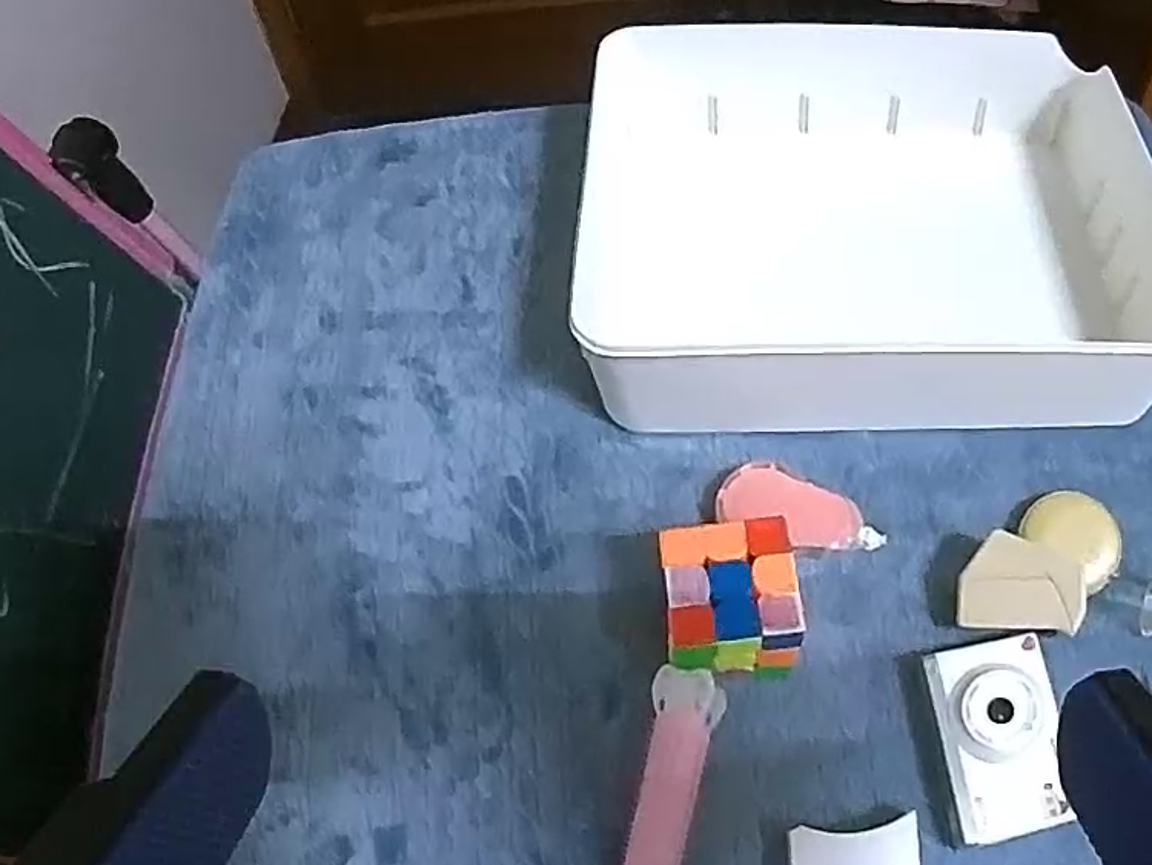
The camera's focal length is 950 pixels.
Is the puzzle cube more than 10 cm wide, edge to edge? no
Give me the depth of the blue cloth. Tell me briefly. Estimated at 46.0 cm.
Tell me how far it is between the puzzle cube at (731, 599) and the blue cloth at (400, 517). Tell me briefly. Around 18.2 cm, point to point.
